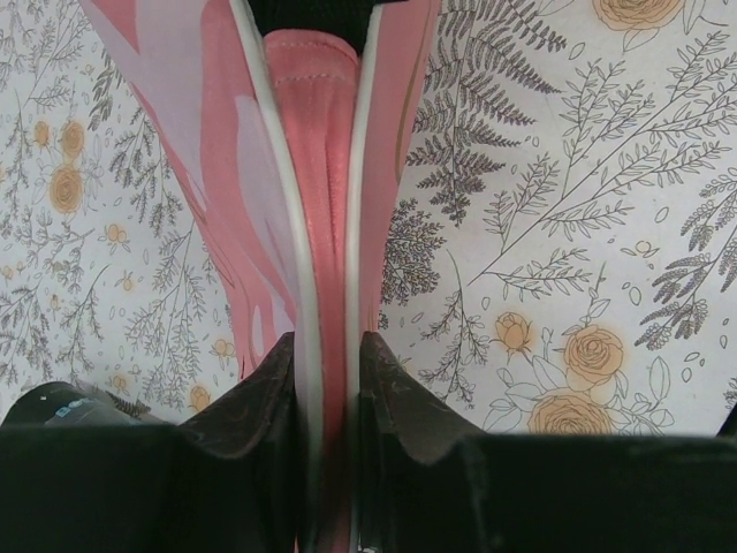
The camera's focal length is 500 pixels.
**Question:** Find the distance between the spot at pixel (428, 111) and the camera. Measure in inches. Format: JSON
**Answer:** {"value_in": 10.9}

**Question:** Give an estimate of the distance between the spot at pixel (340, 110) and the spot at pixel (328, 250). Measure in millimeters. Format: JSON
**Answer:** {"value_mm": 26}

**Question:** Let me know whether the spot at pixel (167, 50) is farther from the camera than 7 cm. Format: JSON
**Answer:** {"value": true}

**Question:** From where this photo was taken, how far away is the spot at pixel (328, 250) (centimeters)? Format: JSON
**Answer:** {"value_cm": 8.9}

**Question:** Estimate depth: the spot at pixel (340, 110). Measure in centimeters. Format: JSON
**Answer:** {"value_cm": 9.2}

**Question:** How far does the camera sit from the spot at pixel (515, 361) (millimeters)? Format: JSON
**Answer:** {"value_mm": 265}

